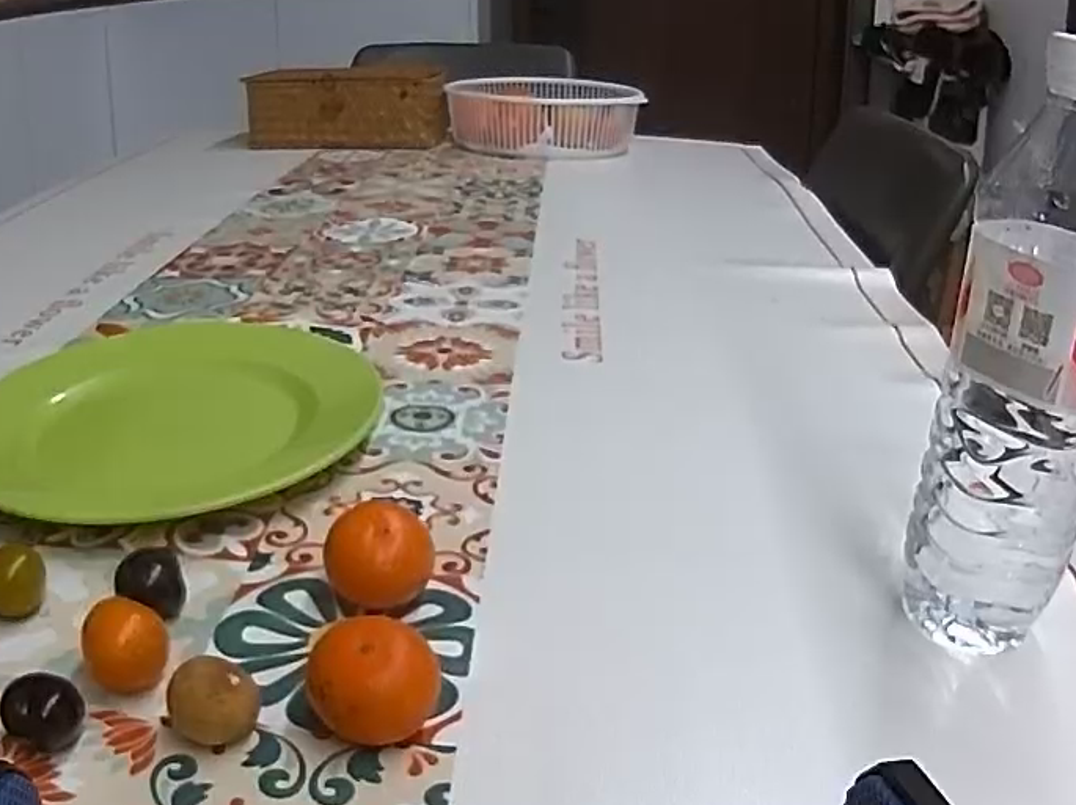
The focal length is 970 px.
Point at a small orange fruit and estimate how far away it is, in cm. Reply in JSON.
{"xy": [371, 673], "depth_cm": 27.8}
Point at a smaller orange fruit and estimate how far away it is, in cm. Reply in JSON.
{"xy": [118, 639], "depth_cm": 29.9}
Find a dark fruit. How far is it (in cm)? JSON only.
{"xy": [40, 710], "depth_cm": 27.3}
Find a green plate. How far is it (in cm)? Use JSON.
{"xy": [172, 419], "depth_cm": 48.2}
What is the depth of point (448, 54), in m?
1.426
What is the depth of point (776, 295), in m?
0.679
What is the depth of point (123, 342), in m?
0.538
